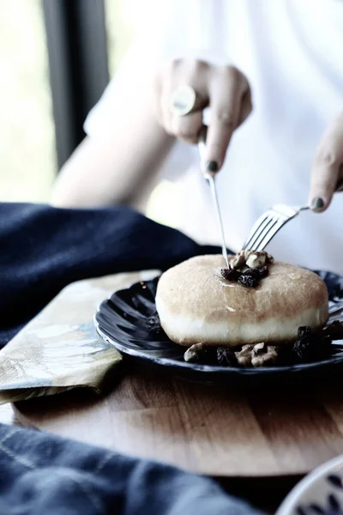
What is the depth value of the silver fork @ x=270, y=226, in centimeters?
62.3 centimeters.

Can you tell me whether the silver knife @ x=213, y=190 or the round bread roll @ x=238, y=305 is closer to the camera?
The round bread roll.

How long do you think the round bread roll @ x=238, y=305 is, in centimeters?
9.7 centimeters.

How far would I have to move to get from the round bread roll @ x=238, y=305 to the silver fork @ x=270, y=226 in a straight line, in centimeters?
10.4 centimeters.

